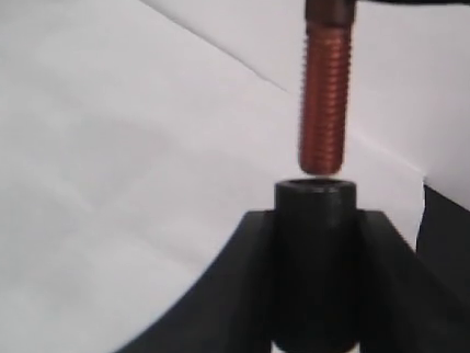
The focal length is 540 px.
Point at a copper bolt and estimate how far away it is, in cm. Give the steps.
Pixel: (330, 11)
Edge pixels: (307, 20), (353, 22)
Span in pixels = √((353 - 307)² + (22 - 20)²) = 46 px
Physical span ≈ 1.1 cm
Depth = focal length · physical span / span in pixels = 540 · 1.1 / 46 = 12.9 cm
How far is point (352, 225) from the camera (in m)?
0.109
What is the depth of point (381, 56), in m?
0.695
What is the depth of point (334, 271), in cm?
10.6
